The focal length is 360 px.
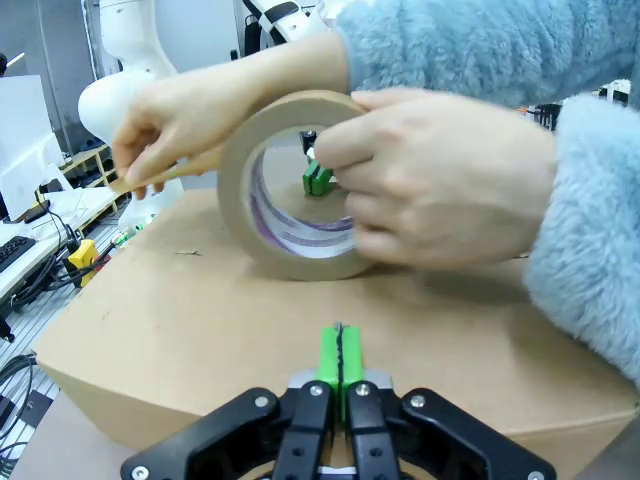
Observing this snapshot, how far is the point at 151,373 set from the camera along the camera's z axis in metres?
0.165

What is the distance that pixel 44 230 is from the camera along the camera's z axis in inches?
31.15

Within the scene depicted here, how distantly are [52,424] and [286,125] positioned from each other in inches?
13.02

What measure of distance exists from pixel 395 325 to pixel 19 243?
1015 millimetres

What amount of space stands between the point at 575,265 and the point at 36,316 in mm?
874

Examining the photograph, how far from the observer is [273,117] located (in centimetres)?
18.3

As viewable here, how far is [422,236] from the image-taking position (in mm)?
158

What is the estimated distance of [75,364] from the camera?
0.168m

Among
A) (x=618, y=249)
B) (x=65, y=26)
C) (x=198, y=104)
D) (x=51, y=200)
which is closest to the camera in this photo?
(x=618, y=249)

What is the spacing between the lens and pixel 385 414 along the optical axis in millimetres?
98

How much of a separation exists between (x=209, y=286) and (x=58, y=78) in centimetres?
341.9

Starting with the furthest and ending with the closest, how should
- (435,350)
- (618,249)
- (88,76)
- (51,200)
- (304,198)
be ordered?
(88,76)
(51,200)
(304,198)
(435,350)
(618,249)

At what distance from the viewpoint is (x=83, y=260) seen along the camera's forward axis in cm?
63.4

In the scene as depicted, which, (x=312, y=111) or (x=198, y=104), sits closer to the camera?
(x=312, y=111)

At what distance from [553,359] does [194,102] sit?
255mm

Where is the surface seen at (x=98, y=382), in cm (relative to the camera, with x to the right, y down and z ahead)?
(-12.1, 7.3, 15.8)

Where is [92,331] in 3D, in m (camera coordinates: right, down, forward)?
(-0.146, 0.053, 0.191)

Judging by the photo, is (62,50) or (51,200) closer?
(51,200)

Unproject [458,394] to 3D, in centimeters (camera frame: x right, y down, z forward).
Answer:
(6.0, 6.4, 13.9)

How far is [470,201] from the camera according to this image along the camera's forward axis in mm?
144

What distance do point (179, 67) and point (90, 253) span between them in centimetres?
366.3

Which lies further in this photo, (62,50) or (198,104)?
(62,50)

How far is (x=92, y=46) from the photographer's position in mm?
2602
